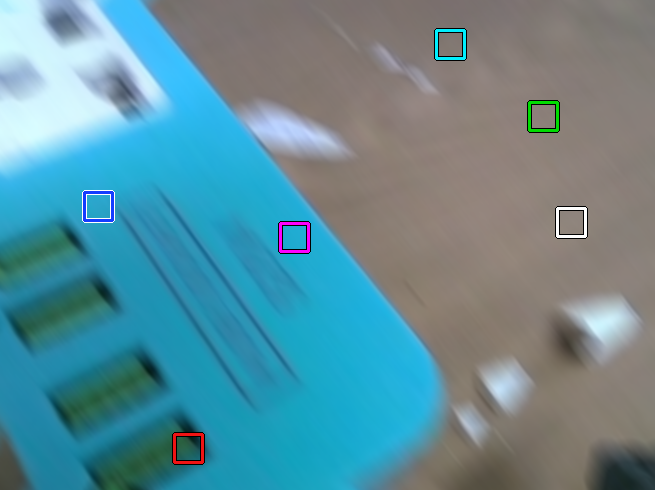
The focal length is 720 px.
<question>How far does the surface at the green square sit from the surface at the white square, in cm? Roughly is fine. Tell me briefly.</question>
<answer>Roughly 3 centimetres in a straight line.</answer>
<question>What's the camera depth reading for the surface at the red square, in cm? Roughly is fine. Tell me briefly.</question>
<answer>Roughly 8 centimetres.</answer>
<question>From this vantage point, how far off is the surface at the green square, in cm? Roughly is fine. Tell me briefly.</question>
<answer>I'd say 17 centimetres.</answer>
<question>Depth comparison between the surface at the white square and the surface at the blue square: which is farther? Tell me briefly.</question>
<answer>The surface at the white square is further away.</answer>
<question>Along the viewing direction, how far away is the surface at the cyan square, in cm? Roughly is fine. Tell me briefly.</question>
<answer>Roughly 18 centimetres from the viewpoint.</answer>
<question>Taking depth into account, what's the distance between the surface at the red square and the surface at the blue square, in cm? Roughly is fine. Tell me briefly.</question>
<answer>Straight line: 4 centimetres.</answer>
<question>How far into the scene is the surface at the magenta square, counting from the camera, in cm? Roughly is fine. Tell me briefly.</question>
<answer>Looks like 10 centimetres.</answer>
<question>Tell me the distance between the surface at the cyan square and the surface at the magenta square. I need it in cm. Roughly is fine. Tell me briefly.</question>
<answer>My estimate is 10 centimetres.</answer>
